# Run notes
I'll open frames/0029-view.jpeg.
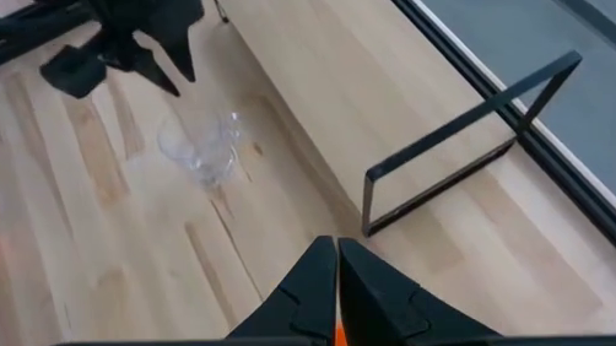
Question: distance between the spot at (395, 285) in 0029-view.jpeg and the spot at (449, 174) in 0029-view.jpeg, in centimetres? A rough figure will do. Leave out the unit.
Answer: 38

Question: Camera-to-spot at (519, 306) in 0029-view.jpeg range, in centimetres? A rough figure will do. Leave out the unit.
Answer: 41

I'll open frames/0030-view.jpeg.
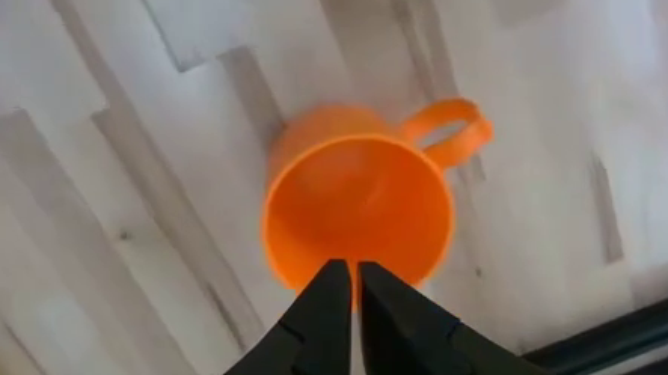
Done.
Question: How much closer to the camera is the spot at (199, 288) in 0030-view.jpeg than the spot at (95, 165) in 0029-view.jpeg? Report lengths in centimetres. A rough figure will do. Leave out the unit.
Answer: 22

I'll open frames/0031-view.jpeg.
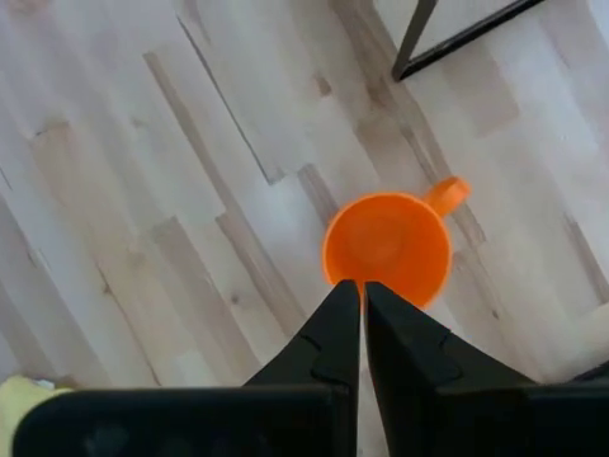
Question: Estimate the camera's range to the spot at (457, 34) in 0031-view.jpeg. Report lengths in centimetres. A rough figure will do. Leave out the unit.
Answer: 30

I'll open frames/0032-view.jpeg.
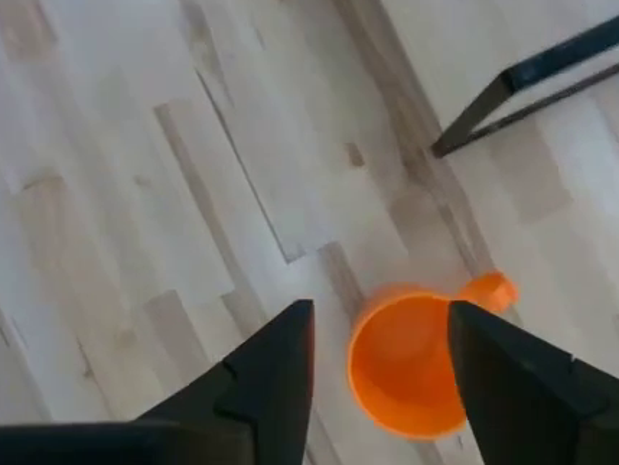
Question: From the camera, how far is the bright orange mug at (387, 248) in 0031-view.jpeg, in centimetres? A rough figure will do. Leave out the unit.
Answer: 36

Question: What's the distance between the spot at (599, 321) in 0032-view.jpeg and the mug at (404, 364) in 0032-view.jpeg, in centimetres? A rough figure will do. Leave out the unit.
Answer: 15

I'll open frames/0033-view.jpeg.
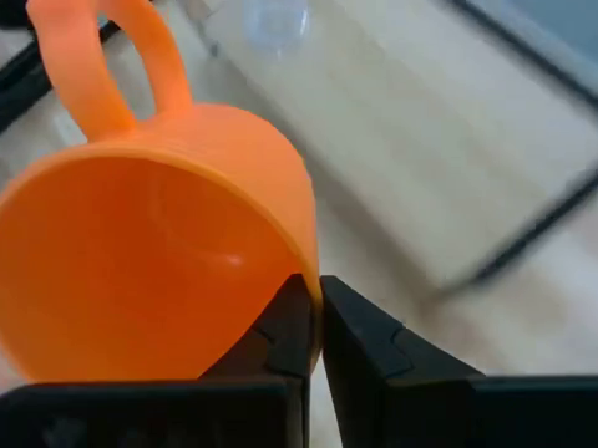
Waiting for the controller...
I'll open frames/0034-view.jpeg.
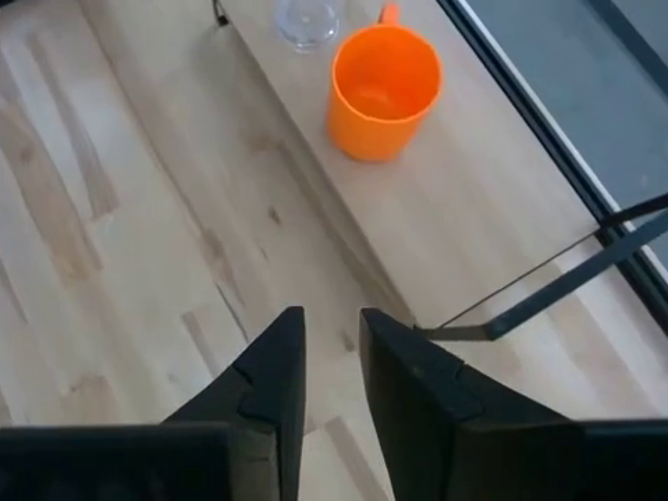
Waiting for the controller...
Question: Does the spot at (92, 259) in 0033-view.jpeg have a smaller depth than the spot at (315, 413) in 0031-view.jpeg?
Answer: no

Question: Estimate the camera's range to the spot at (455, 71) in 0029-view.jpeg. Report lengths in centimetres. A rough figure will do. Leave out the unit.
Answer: 48

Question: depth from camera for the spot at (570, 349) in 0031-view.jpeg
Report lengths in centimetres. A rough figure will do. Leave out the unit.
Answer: 35

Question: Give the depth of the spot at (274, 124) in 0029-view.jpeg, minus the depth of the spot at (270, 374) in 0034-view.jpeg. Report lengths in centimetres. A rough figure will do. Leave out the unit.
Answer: 47

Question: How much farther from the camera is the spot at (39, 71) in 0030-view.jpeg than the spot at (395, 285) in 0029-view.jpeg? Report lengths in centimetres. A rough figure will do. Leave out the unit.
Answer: 19

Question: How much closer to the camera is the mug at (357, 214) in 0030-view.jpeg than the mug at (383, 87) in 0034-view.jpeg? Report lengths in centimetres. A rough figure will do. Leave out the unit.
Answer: 11

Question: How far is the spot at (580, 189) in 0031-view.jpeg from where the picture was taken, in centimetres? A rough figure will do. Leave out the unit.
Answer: 34

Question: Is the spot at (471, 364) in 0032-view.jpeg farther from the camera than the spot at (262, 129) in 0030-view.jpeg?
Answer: no

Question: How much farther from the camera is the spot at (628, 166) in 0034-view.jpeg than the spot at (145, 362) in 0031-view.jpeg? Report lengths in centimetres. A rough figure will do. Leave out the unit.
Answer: 107

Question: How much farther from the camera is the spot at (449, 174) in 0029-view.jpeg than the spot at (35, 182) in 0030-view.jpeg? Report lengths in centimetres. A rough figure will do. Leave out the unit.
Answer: 15

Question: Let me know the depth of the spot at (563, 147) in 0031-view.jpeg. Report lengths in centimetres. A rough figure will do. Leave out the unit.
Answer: 34

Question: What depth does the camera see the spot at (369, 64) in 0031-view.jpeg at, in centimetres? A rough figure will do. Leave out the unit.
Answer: 35

